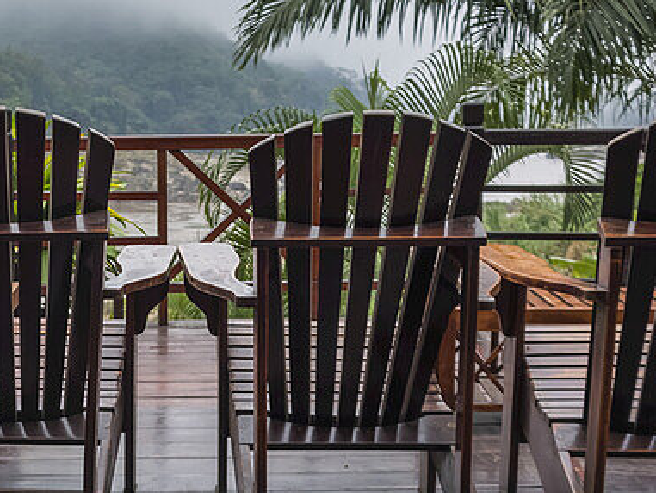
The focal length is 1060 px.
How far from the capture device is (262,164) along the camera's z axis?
94.8 inches

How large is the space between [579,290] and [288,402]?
714 mm

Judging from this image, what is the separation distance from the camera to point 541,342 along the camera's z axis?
3.32 meters

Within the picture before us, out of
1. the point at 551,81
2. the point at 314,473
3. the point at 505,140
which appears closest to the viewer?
the point at 314,473

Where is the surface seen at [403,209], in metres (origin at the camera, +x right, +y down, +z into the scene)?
(0.16, -0.08, 2.46)

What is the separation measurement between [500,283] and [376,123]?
66 centimetres

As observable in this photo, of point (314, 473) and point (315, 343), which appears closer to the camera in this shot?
point (315, 343)

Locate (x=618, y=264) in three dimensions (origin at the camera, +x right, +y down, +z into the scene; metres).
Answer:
(0.62, 0.04, 2.57)

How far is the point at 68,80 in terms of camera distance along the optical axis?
18.9 meters

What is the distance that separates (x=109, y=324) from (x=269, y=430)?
2.78 ft

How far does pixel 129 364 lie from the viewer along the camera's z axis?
2.83 metres

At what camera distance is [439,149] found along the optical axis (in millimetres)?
2452

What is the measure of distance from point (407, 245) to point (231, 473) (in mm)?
1162

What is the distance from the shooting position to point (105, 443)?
8.91 feet

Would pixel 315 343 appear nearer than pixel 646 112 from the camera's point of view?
Yes

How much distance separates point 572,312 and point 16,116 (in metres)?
1.92

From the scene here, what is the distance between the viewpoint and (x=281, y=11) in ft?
29.1

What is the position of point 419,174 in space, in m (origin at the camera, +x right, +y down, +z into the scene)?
(0.19, -0.16, 2.43)

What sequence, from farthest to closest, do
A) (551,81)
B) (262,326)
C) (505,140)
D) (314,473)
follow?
(551,81)
(505,140)
(314,473)
(262,326)

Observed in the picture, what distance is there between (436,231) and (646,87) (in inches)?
261

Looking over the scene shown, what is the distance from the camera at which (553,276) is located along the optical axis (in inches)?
107

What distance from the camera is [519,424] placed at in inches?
120

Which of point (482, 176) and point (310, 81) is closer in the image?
point (482, 176)
